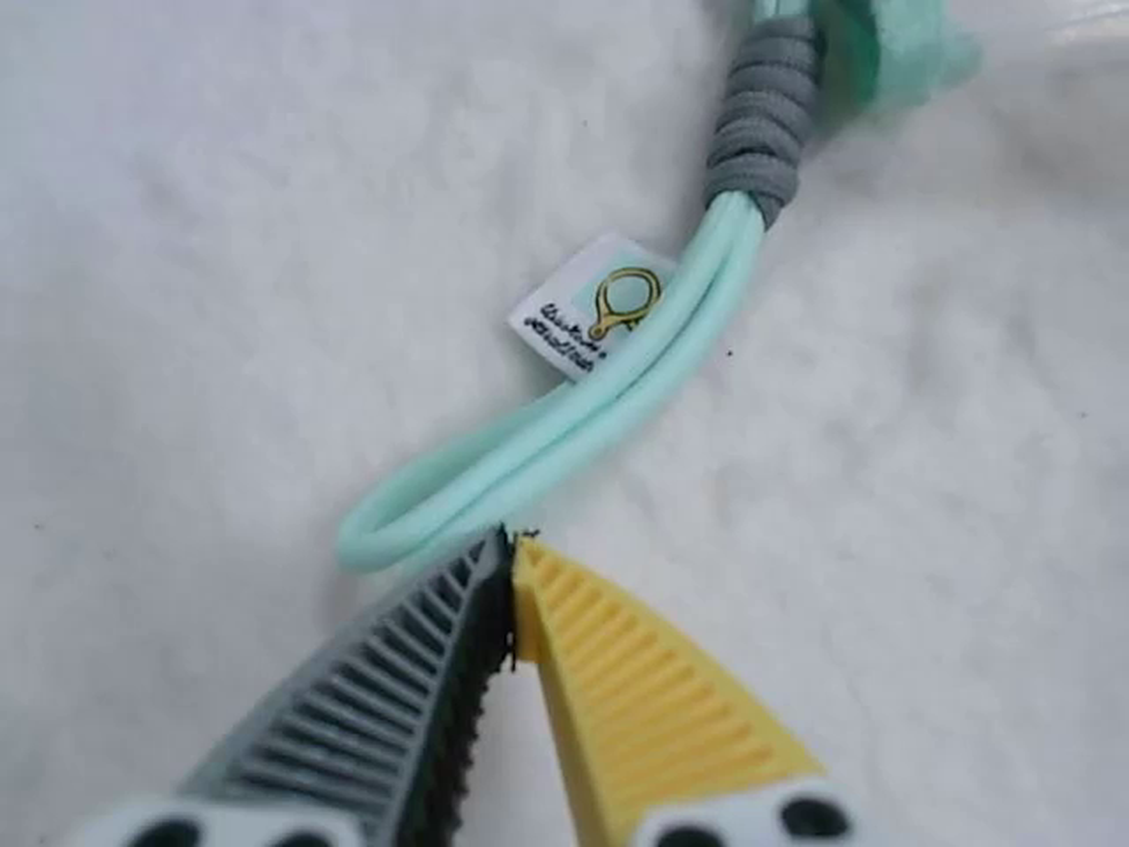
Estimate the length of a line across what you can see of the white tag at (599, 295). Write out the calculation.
Actual size ~ 3.2 cm
Endpoints: (537, 353), (648, 250)
Size in the image = sqrt((648 - 537)**2 + (353 - 250)**2) = 151 px
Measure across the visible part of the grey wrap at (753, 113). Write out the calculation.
Actual size ~ 1.9 cm
Endpoints: (721, 105), (812, 128)
Size in the image = sqrt((812 - 721)**2 + (128 - 105)**2) = 94 px
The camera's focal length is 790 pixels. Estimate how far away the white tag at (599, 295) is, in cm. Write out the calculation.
Distance = focal length * actual size / size in the image = 790 * 3.2 / 151 = 16.7 cm
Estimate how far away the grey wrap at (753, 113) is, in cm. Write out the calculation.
Distance = focal length * actual size / size in the image = 790 * 1.9 / 94 = 16.0 cm
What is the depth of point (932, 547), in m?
0.150
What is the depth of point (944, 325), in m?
0.158
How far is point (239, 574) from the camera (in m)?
0.166
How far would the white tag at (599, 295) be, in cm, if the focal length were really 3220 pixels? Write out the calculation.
Distance = focal length * actual size / size in the image = 3220 * 3.2 / 151 = 68.2 cm
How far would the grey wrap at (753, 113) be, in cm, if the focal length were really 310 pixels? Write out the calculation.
Distance = focal length * actual size / size in the image = 310 * 1.9 / 94 = 6.3 cm
